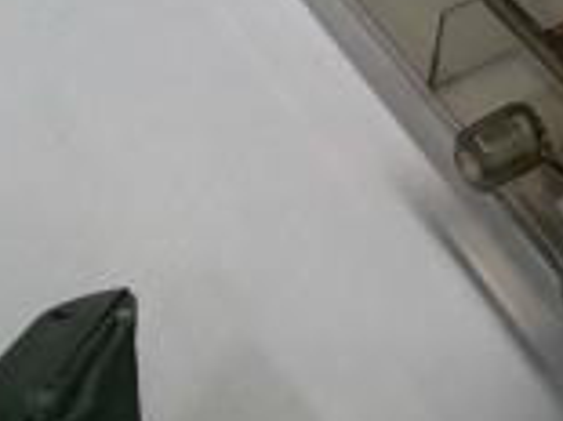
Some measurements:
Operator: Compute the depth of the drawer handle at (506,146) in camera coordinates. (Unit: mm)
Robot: ~94 mm
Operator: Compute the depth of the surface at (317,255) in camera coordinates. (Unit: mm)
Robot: ~120 mm
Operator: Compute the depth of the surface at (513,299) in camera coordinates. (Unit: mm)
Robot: ~115 mm
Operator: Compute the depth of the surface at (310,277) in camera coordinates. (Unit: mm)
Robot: ~118 mm
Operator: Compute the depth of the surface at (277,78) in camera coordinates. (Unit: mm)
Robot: ~139 mm
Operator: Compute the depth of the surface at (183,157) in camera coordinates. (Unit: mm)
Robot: ~131 mm
